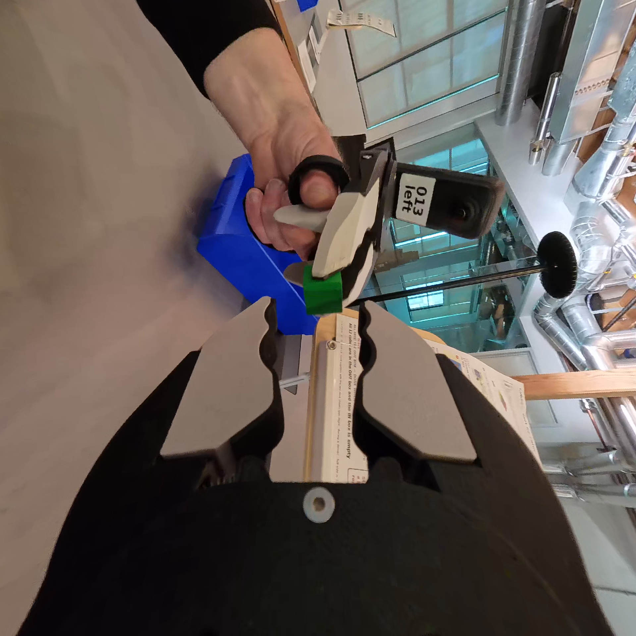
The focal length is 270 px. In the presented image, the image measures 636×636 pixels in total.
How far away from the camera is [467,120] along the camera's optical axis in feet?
14.213

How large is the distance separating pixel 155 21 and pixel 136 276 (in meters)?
0.218

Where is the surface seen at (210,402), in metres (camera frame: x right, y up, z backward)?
(-0.030, -0.024, -0.074)

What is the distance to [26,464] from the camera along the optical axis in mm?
192

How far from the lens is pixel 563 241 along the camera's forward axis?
4.904 feet

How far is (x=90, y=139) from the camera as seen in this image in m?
0.272

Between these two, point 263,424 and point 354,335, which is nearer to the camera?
point 263,424

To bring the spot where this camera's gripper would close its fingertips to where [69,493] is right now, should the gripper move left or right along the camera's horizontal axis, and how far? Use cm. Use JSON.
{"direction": "left", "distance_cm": 19.8}

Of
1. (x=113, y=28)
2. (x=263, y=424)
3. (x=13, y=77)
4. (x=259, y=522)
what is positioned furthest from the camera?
(x=113, y=28)

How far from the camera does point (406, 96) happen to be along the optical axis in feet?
14.358

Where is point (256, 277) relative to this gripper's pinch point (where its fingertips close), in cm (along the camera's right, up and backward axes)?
(-9.6, 5.5, -27.0)

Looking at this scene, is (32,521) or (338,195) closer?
(338,195)

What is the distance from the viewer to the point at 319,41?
1.897 m

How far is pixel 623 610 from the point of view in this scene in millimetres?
2688

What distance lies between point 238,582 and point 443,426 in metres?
0.054

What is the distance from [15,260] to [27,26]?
21.8 centimetres

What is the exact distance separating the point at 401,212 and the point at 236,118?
16.9 cm

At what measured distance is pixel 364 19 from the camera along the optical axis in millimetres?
1737

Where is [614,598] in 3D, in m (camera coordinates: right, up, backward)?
(3.051, -2.887, -2.747)

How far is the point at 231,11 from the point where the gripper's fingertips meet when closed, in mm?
236

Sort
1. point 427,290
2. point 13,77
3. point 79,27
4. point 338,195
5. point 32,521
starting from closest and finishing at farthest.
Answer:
point 338,195, point 32,521, point 13,77, point 79,27, point 427,290

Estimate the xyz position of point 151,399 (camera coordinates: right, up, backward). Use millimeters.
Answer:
(-47, -23, -76)

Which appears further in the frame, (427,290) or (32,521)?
(427,290)

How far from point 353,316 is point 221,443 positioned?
1.075ft

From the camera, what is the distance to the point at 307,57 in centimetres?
159.4

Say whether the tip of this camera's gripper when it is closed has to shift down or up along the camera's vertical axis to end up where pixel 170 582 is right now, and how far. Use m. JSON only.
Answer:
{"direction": "down", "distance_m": 0.048}

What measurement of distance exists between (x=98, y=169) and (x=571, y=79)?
4.039m
